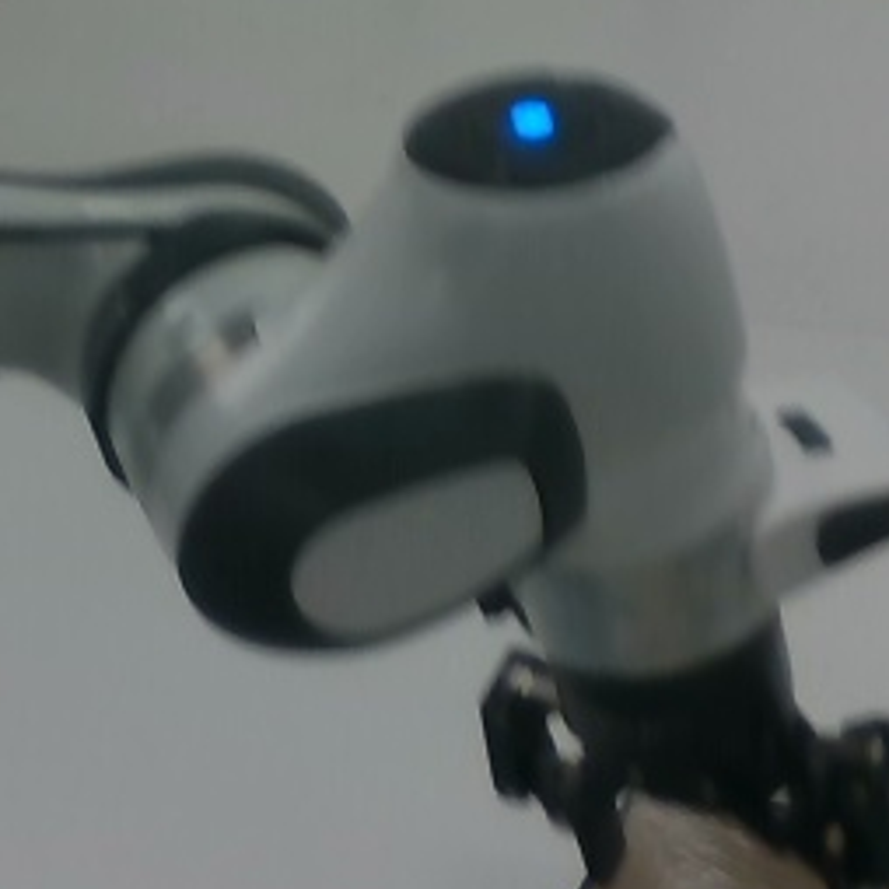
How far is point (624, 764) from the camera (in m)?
0.674
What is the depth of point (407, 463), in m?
0.544
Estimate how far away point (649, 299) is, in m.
0.551
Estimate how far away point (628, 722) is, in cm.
65.9
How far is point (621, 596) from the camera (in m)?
0.610
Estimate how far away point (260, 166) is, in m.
0.661
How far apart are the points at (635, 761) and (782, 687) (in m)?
0.052
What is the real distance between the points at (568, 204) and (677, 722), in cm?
19.8
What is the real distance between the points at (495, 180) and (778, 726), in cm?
23.5
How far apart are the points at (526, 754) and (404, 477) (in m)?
0.238
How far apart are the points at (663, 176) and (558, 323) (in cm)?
4.6
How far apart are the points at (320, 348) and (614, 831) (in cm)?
31.3
